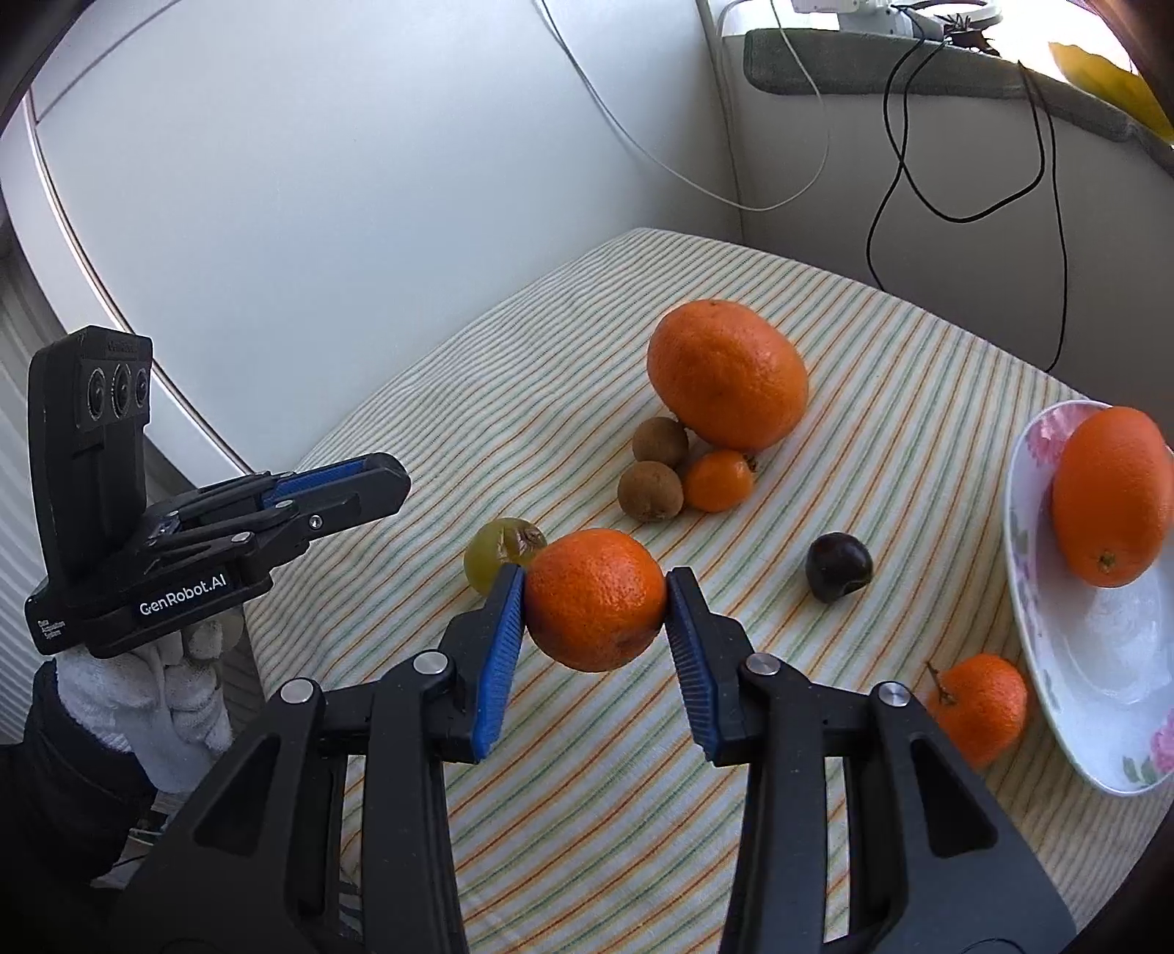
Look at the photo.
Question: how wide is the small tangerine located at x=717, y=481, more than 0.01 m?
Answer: Yes.

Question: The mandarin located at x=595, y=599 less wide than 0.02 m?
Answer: No.

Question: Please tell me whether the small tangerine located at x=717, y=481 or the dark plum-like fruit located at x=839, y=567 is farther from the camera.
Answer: small tangerine

